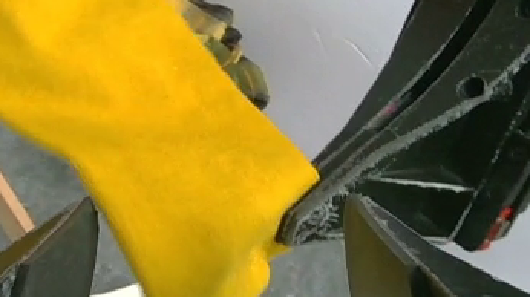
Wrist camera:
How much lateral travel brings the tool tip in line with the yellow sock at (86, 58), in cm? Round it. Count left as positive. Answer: +4
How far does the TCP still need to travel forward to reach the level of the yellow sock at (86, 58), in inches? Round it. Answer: 2
